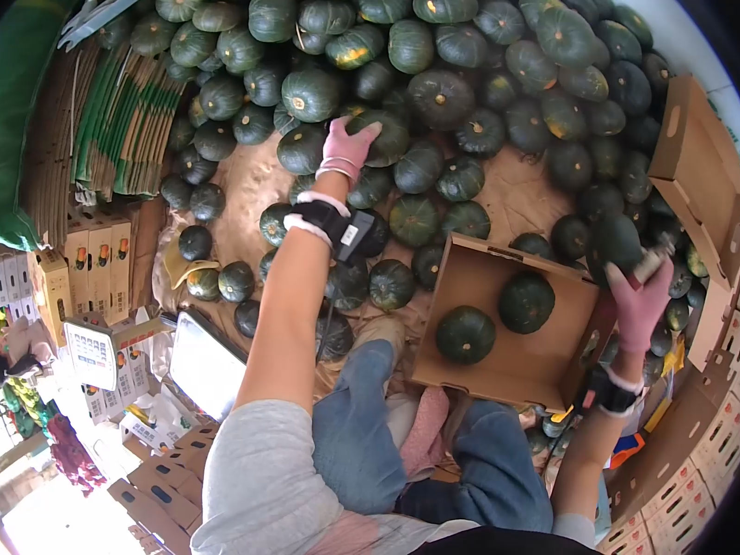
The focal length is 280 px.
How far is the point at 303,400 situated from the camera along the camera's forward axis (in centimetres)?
23.7

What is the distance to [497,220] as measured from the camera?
0.499m

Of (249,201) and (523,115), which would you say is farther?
(249,201)

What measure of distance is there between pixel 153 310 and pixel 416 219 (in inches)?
35.00

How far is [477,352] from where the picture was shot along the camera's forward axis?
44.6 cm

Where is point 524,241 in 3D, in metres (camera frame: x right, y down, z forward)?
(0.287, -0.067, 0.466)

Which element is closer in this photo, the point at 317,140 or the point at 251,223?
the point at 317,140

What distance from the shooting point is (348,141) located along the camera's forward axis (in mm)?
363

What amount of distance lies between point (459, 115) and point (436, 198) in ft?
0.537

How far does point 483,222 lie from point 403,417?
1.235ft

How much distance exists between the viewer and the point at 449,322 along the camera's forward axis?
0.449 m

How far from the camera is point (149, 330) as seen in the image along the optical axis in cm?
59.6

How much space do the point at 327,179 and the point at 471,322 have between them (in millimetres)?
309

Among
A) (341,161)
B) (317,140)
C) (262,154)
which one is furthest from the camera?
(262,154)

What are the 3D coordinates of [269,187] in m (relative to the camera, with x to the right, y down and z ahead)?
(-0.217, -0.199, 0.574)

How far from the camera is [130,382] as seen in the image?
2.432 ft

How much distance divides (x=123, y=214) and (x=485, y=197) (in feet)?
2.803

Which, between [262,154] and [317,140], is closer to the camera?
[317,140]

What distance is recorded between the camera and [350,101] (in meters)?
0.450

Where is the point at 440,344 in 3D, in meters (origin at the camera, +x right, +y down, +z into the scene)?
(0.123, 0.115, 0.469)

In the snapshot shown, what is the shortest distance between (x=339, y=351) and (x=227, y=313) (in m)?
0.300

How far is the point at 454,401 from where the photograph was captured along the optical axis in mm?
582

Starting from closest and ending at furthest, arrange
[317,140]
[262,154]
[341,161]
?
[341,161], [317,140], [262,154]
